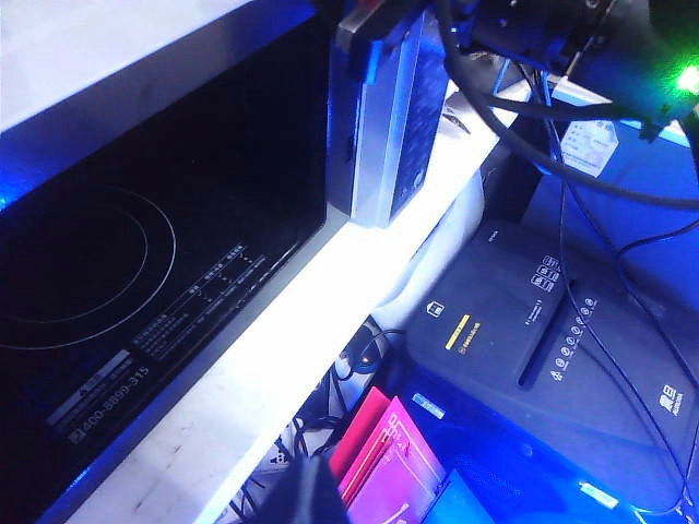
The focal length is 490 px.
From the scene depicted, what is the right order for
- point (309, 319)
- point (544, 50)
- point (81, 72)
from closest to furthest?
1. point (81, 72)
2. point (544, 50)
3. point (309, 319)

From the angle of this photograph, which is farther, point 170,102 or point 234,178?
point 234,178

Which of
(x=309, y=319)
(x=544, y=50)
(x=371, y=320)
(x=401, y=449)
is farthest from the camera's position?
(x=371, y=320)

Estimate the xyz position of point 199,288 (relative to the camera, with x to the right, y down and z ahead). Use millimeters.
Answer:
(-122, 20, 380)

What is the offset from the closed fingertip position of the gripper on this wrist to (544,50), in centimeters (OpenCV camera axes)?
(8.6, -12.6, 11.2)

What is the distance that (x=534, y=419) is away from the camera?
642 mm

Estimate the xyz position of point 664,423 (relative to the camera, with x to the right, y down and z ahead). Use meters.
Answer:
(0.402, 0.210, 0.655)

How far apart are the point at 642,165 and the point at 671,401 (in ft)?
1.065

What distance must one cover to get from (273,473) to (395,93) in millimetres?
559

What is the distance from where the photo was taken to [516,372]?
680 millimetres

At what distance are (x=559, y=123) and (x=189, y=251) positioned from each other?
1.868ft

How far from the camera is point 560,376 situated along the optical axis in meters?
0.682

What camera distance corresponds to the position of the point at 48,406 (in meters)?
0.313

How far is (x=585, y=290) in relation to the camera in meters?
0.779

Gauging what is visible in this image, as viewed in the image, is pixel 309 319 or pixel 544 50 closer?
pixel 544 50

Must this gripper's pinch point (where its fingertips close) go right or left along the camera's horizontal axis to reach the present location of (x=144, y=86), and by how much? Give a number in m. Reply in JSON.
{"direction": "left", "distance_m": 0.076}

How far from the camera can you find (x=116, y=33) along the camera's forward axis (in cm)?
19.2

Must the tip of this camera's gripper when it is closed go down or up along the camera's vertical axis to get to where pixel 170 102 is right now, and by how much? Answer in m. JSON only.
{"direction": "up", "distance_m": 0.107}

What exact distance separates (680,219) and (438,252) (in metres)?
0.341

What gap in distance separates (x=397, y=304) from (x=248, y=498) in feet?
1.079

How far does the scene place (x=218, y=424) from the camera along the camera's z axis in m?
0.380

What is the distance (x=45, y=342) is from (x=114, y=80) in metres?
0.233

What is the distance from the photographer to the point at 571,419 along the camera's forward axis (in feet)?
2.120

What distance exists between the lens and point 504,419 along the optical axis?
64.3 cm

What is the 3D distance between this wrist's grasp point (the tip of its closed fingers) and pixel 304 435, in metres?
0.725

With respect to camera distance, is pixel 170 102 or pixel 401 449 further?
pixel 401 449

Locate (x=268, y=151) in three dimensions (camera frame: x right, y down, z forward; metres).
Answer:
(-0.077, -0.096, 0.424)
